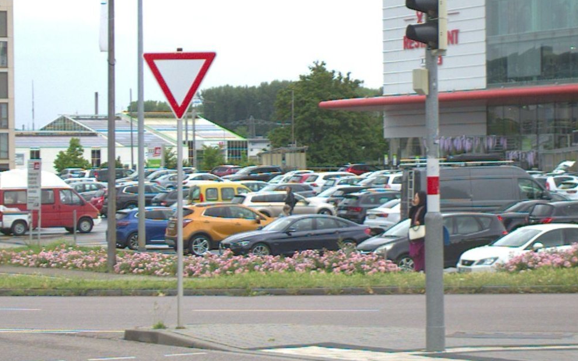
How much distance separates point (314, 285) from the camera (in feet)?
110

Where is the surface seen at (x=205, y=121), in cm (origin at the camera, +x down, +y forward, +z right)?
(-64, 2167, -91)

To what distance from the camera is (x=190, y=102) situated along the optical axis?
70.8 feet

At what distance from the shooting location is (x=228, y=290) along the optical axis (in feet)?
113

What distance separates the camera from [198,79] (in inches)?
850

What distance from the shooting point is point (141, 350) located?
20.4 meters

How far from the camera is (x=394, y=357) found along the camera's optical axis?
58.7ft

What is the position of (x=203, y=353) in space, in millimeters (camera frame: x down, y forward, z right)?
(1693, 19638, -845)

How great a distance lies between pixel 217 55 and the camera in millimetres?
21520

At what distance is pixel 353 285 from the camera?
33179 millimetres

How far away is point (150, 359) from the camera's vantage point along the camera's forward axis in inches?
749

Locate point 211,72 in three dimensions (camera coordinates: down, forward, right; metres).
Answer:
(-1.16, 21.56, -0.84)
